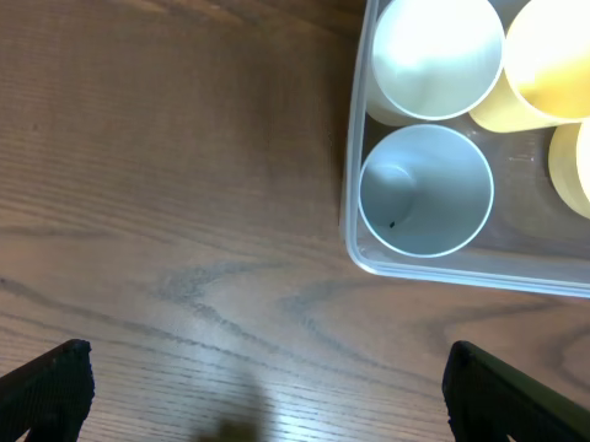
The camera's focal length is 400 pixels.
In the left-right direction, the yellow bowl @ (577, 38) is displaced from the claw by 19.1 cm right.
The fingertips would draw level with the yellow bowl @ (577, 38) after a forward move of 19.4 cm.
